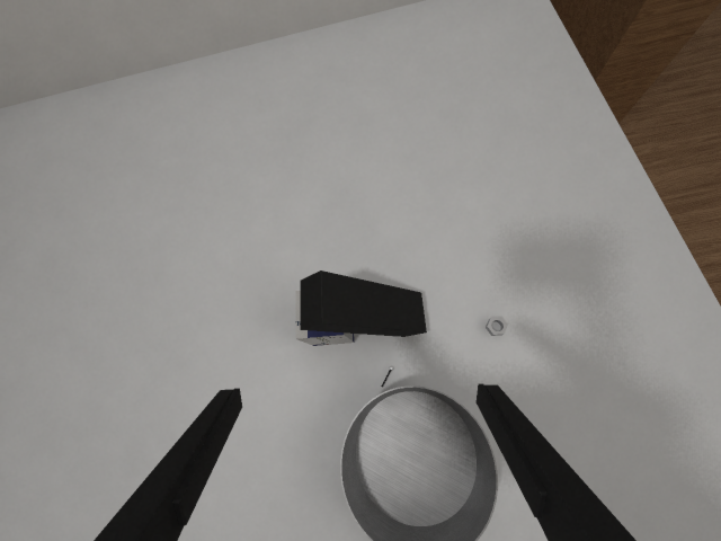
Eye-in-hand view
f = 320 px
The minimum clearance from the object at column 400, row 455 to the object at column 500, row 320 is 8.9 centimeters.
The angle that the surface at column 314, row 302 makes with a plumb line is 50 deg.
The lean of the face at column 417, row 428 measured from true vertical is 90 deg.
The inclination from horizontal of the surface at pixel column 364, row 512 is 85 deg.
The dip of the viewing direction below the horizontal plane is 70 deg.
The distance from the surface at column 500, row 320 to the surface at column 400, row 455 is 18.3 centimeters.
